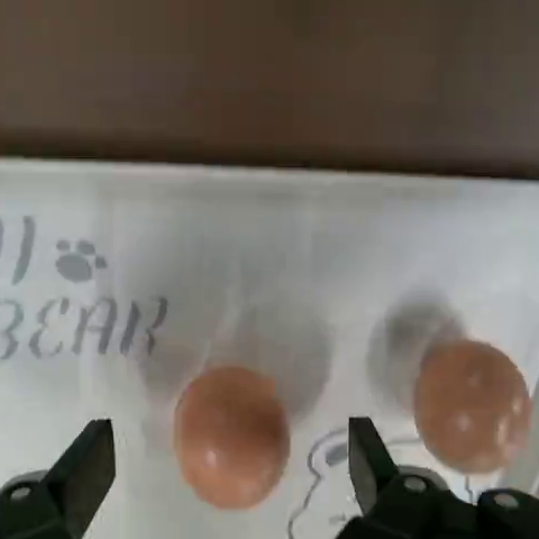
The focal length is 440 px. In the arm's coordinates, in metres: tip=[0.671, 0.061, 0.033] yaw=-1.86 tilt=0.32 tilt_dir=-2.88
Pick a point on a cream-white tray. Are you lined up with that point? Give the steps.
Cream-white tray: pixel (268, 246)
Spot straight below the gripper: (234, 423)
Gap right in the image ≈ 0.017 m
Gap up in the image ≈ 0.058 m
Image right, in the arm's axes = (cos(yaw), sin(yaw)) = (cos(-1.86), sin(-1.86)) = (-0.285, -0.958)
Image up, in the arm's axes = (-sin(yaw), cos(yaw)) = (0.958, -0.285)
Move = gap right * image right + gap up * image up = 0.017 * (-0.285, -0.958) + 0.058 * (0.958, -0.285) = (0.051, -0.033) m
Target = tip + move = (0.671, 0.061) + (0.051, -0.033) = (0.722, 0.028) m
Length of the move = sqrt(0.051^2 + (-0.033)^2) = 0.061 m
Lined up (within 0.02 m)? 0.061 >= 0.02, so no
